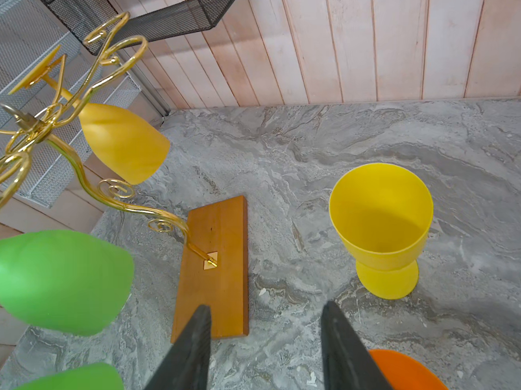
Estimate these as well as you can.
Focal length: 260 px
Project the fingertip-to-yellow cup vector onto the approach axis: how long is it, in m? 0.18 meters
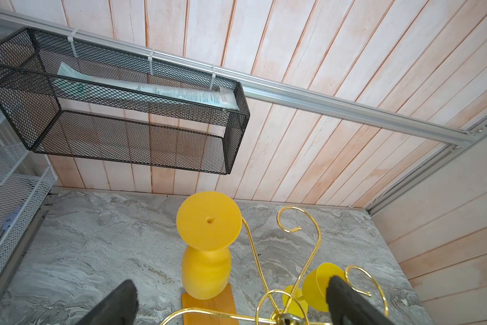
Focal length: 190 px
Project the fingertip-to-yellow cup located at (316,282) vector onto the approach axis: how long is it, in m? 0.20 meters
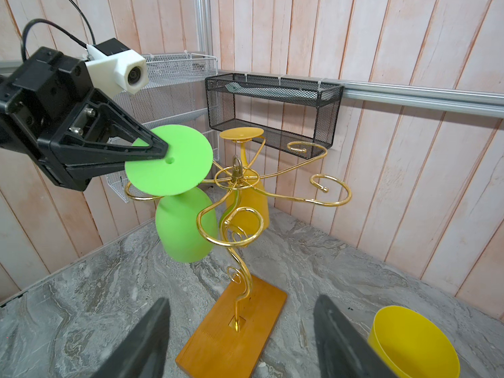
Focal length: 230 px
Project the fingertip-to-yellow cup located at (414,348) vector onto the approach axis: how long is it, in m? 0.12 meters
